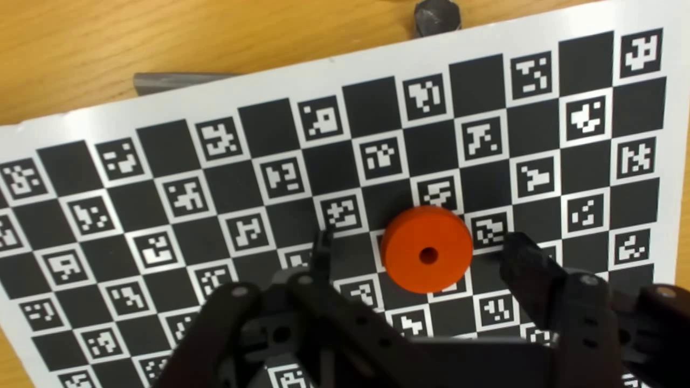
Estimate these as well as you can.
Can you tell how far the orange disc at pixel (428,232) is from the camera? Roughly is fine.

approximately 6 inches

Would a 1 inch slot accommodate the orange disc at pixel (428,232) widthwise? Answer yes or no.

no

